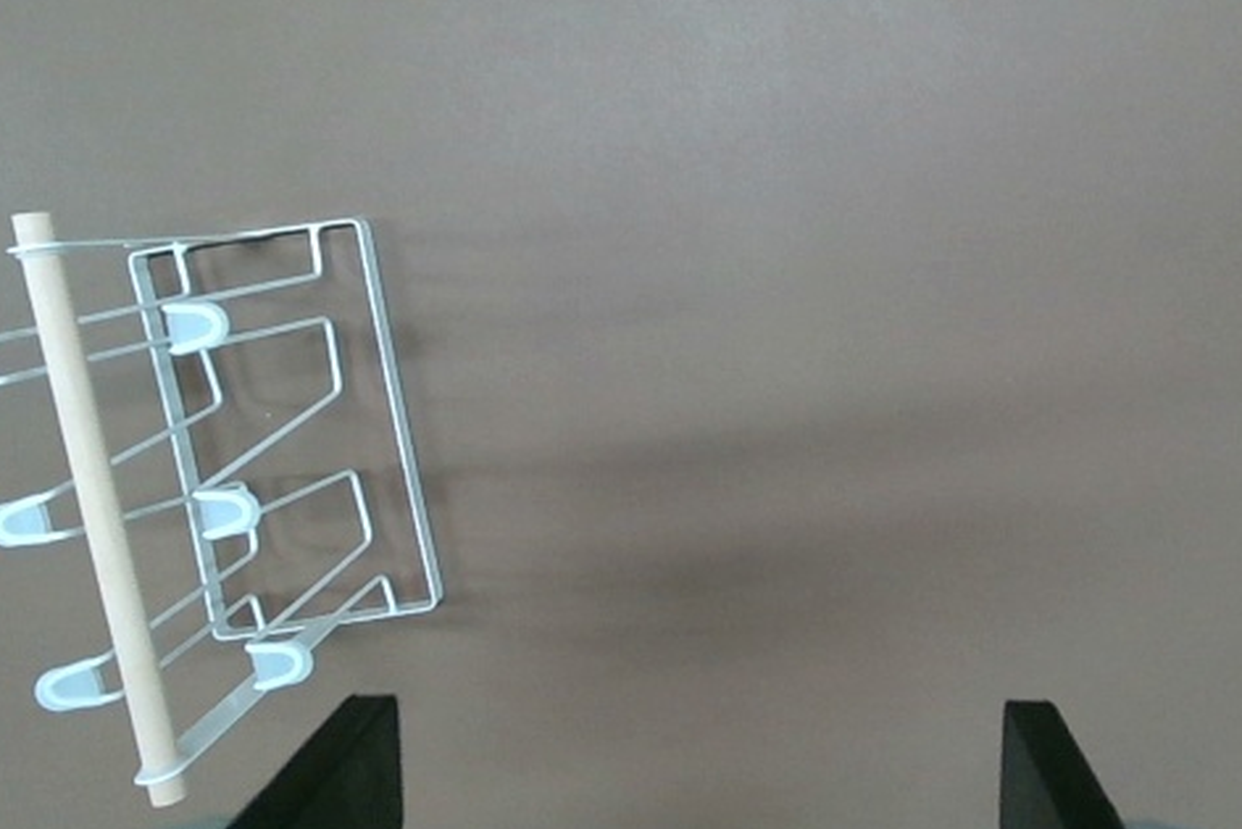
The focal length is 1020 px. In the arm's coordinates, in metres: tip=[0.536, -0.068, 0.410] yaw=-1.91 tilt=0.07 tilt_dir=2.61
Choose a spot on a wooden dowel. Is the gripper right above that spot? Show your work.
Wooden dowel: at (46, 280)
Where the gripper would land: (763, 327)
Offset right in the image ~ -0.275 m
Offset up in the image ~ 0.049 m
Image right, in the arm's axes = (cos(yaw), sin(yaw)) = (cos(-1.91), sin(-1.91)) = (-0.333, -0.943)
Image up, in the arm's axes = (-sin(yaw), cos(yaw)) = (0.943, -0.333)
Move = offset right * image right + offset up * image up = -0.275 * (-0.333, -0.943) + 0.049 * (0.943, -0.333) = (0.138, 0.243) m
New position = tip + move = (0.536, -0.068) + (0.138, 0.243) = (0.674, 0.175) m
Length of the move = sqrt(0.138**2 + 0.243**2) = 0.279 m
Lined up (within 0.02 m)? 0.279 >= 0.02, so no
